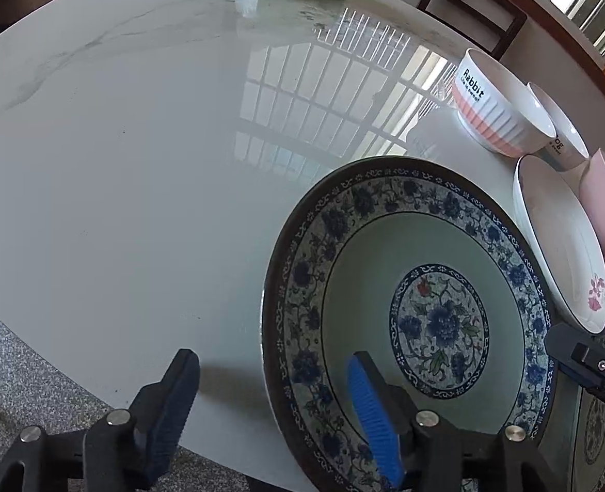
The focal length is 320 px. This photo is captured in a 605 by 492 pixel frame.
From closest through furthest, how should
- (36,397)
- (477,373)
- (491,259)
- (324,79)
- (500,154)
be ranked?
(477,373), (491,259), (324,79), (500,154), (36,397)

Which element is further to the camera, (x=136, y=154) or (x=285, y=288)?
(x=136, y=154)

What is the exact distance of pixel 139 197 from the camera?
0.464 ft

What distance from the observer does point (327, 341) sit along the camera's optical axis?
0.422 feet

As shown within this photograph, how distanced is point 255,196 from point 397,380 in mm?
114

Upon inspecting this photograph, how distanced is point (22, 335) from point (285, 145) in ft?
0.568

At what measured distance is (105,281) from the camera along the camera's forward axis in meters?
0.120

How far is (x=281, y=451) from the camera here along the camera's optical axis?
4.39 inches

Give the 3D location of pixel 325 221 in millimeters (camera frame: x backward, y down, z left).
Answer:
(-144, -11, -11)

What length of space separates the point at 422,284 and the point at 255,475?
0.403ft

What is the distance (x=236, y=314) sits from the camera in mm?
132

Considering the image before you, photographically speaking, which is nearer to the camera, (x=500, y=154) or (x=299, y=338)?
(x=299, y=338)

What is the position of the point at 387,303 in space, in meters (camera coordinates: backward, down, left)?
(-0.148, 0.027, -0.042)

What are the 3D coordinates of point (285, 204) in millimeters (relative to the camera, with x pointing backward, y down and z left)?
(-162, -22, 8)

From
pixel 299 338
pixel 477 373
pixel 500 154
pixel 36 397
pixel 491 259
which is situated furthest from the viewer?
pixel 36 397

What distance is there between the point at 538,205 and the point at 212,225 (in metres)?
0.303

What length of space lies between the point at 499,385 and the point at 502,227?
0.100 m

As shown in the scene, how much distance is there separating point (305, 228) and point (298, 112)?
0.102 metres

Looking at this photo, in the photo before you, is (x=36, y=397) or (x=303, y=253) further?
(x=36, y=397)

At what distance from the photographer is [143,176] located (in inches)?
5.79

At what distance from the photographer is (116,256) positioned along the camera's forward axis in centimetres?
12.6

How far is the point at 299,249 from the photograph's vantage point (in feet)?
0.433

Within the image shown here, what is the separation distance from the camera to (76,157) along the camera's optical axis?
141mm
